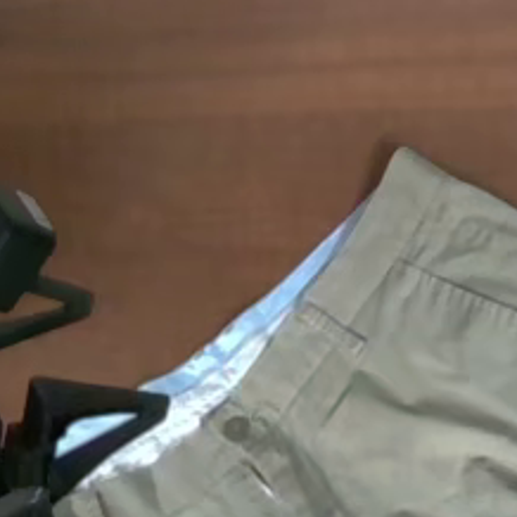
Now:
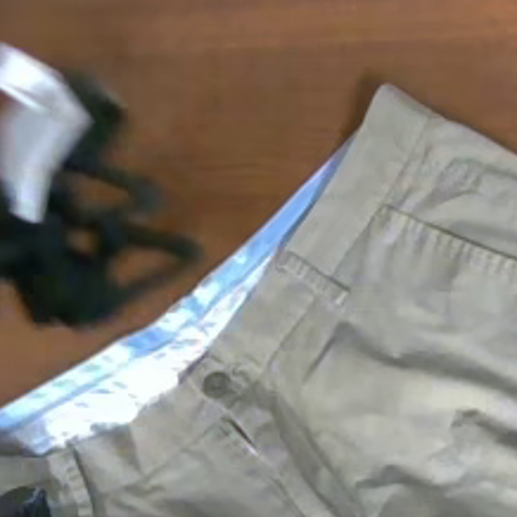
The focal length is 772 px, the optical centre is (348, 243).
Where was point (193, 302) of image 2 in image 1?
[216, 349]
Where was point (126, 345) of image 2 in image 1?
[152, 388]
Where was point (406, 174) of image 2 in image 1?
[420, 231]
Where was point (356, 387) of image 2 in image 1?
[371, 433]
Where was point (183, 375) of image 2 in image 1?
[205, 419]
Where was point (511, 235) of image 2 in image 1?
out of view
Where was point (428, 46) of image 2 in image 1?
[441, 112]
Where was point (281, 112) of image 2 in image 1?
[302, 172]
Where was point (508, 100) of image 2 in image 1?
[516, 163]
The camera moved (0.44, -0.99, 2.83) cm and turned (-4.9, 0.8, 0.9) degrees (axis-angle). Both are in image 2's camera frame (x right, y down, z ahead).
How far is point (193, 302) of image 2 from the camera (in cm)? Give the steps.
In image 1: (216, 349)
Lens distortion: small
Corrected for the turn = (216, 349) rotated by (4.9, -0.8, -0.9) degrees = (207, 285)
Shift in y = 285 - 302 = -17 px
Pixels from centre = 285 - 243 = 42 px
Depth = (focal length * move down - pixels from centre * move ahead) / shift = (772 * (-0.99) - 42 * 2.83) / (-17) = (-764.28 - 118.86) / (-17) = -883.14 / (-17) = 51.9 cm
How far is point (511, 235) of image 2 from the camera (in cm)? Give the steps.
In image 1: out of view, so can't triangulate
Depth by eye ~ 47.5 cm
